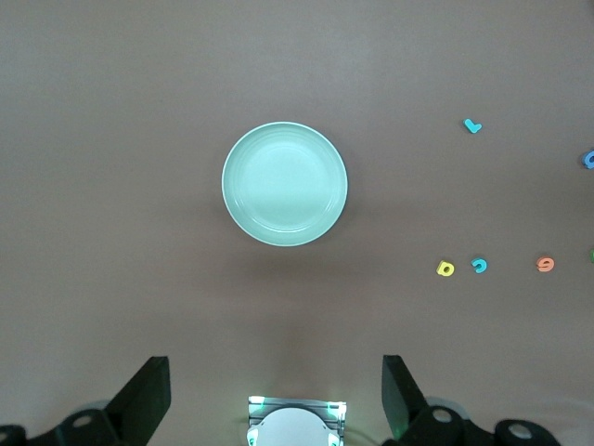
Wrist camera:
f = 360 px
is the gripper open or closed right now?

open

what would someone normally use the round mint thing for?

serving or eating food

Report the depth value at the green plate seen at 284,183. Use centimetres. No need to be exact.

59 cm

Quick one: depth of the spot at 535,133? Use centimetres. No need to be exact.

55 cm

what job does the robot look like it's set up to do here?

maybe picking up the small colorful pieces

